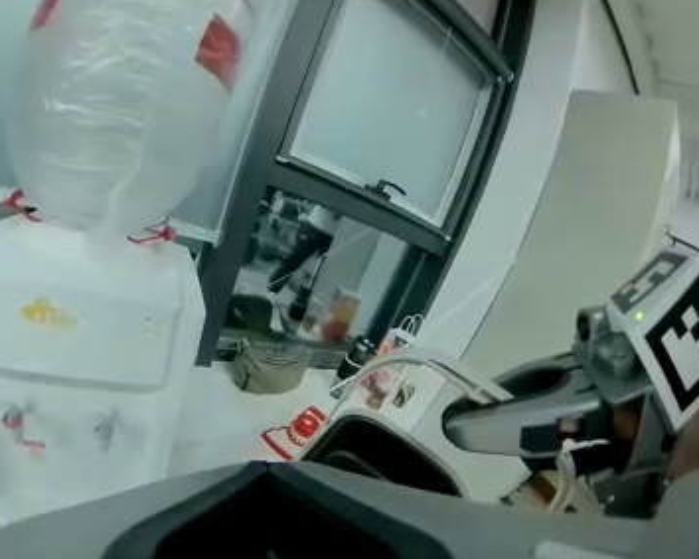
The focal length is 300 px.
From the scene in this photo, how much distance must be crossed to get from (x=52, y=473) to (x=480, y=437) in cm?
55.1

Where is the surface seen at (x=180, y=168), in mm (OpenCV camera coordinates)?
(-186, -135, 300)

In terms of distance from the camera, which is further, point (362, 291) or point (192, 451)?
point (362, 291)

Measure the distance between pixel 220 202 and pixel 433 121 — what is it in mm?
898

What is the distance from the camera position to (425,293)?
143.4 cm

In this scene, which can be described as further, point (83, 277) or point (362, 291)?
point (362, 291)

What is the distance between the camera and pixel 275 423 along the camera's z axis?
2.682ft

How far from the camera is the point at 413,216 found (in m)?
1.22

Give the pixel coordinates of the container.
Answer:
(395, 421)

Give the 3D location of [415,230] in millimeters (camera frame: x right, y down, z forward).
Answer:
(272, -202, 1260)

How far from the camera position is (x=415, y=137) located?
1.16 m

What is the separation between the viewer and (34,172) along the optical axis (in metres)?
0.19

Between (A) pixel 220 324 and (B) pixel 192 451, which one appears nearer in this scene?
(B) pixel 192 451

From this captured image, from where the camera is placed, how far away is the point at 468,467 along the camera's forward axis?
109.8cm

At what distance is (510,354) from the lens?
1.10m

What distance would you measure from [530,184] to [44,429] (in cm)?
160.0

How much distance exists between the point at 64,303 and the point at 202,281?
0.70 m

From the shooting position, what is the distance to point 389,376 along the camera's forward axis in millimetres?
1160
